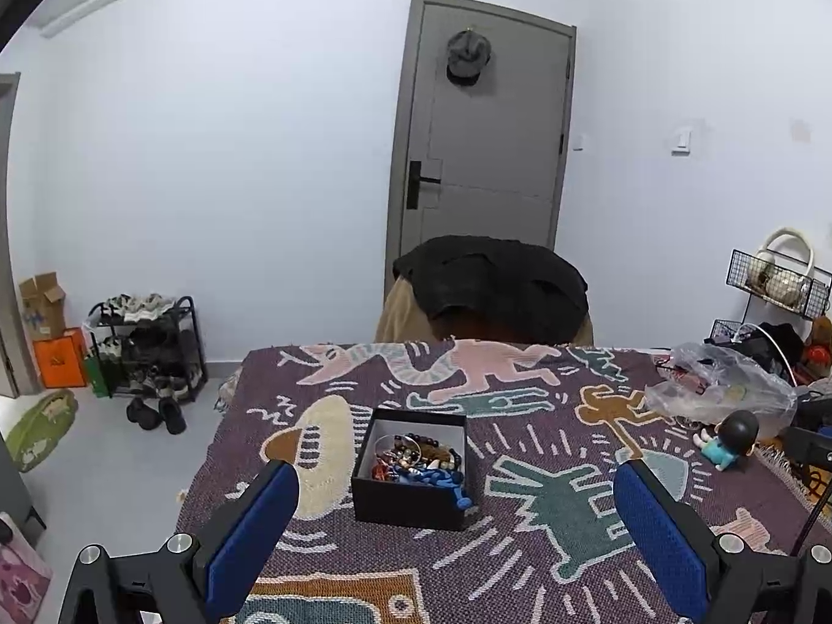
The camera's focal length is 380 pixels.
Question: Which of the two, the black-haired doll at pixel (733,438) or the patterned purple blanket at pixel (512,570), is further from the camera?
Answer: the black-haired doll

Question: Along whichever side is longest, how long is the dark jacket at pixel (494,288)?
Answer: about 19.7 in

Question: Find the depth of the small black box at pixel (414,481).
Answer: about 13.5 in

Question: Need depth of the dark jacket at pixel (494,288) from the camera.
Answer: about 35.4 in

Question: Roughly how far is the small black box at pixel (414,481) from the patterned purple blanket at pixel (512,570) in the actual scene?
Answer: about 4.9 in

